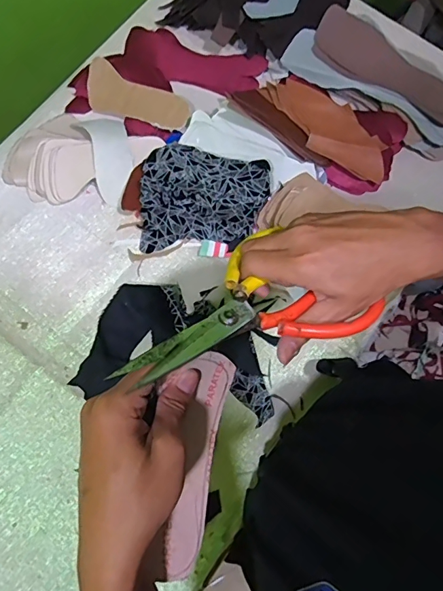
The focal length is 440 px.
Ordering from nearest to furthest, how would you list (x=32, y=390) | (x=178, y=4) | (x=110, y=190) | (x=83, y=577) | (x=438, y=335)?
(x=83, y=577)
(x=32, y=390)
(x=110, y=190)
(x=178, y=4)
(x=438, y=335)

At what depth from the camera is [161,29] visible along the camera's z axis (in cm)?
70.7

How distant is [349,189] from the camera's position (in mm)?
662

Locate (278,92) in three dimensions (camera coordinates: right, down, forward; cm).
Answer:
(8.5, -30.4, 65.8)

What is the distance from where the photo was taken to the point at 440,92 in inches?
25.71

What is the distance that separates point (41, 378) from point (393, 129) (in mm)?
612

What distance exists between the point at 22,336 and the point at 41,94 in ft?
1.962

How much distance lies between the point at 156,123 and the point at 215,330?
1.522 ft

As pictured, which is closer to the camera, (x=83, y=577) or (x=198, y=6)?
(x=83, y=577)

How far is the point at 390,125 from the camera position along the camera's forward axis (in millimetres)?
653

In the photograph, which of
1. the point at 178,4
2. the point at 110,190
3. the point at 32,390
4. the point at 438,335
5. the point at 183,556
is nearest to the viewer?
the point at 183,556

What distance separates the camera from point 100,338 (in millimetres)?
587

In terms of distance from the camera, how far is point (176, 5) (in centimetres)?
70.1

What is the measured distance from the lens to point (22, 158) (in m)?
0.632

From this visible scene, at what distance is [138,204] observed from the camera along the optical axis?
1.989 ft

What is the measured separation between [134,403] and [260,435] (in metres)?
0.341

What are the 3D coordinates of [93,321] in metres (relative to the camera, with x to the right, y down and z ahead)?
(-0.174, 0.036, 0.599)

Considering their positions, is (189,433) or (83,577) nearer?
(83,577)

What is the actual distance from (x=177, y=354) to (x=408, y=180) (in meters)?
0.540

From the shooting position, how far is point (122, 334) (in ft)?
1.947

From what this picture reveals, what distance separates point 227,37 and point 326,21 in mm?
152

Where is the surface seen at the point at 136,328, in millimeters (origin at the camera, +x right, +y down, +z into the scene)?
(-115, 45, 598)

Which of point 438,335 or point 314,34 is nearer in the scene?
point 314,34
